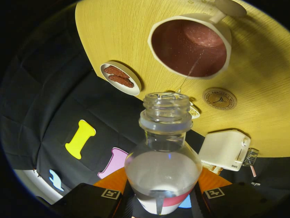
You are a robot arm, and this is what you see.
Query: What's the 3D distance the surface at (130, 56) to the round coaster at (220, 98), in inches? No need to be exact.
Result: Around 12 in.
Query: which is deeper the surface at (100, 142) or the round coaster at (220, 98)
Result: The surface at (100, 142) is the more distant one.
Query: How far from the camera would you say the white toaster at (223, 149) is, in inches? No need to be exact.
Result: About 12 in.
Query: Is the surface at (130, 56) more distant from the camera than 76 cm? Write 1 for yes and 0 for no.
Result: 0
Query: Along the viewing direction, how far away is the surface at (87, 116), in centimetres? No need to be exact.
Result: Close to 73 cm.
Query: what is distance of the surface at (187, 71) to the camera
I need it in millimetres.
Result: I'd say 144 mm.
